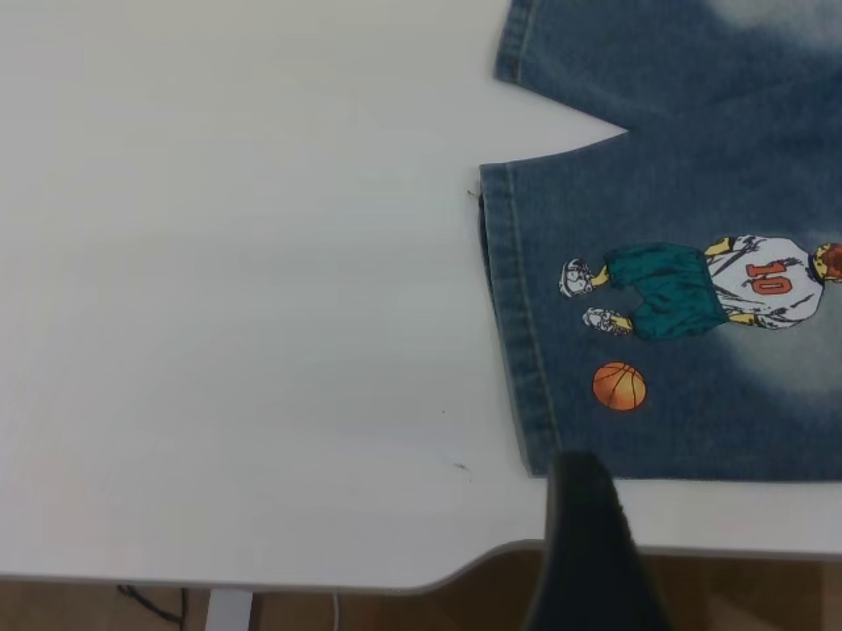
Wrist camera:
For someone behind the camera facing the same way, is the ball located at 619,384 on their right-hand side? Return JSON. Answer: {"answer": "yes"}
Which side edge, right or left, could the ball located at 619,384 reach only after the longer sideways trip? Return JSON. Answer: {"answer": "left"}
